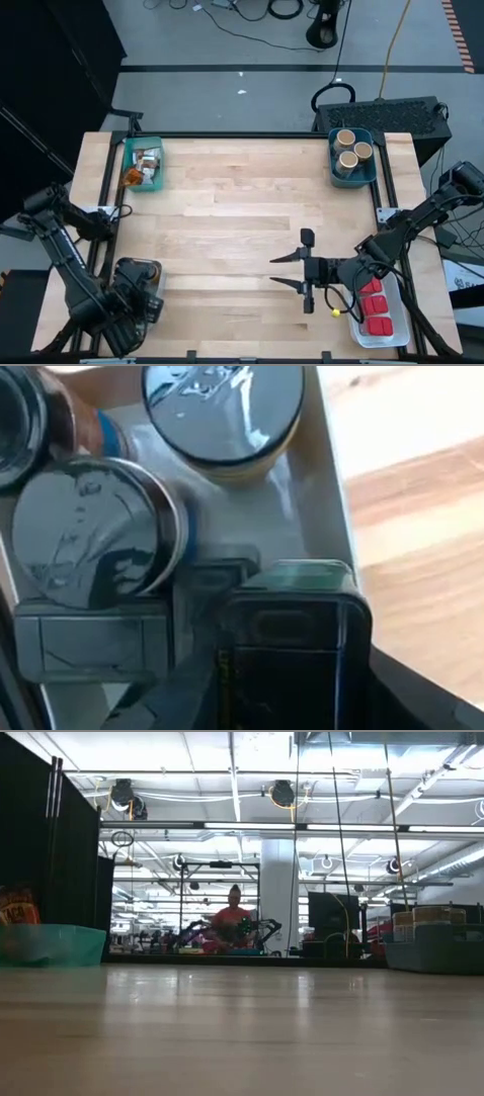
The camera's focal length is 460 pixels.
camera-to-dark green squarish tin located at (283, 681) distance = 3.6 inches
